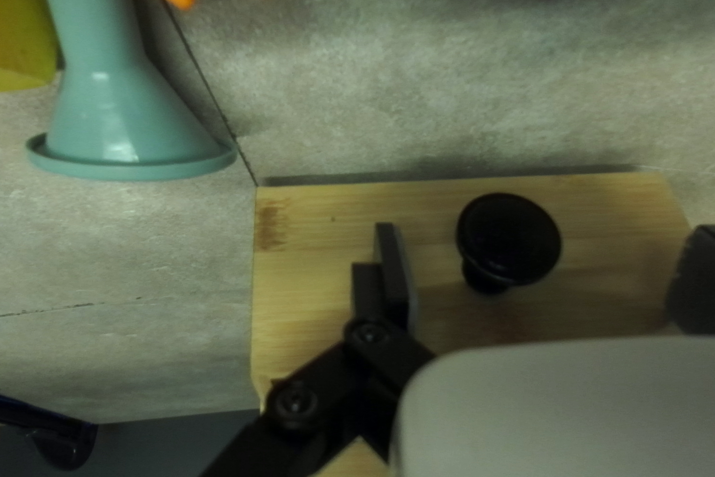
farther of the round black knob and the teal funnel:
The round black knob.
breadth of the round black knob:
32 millimeters.
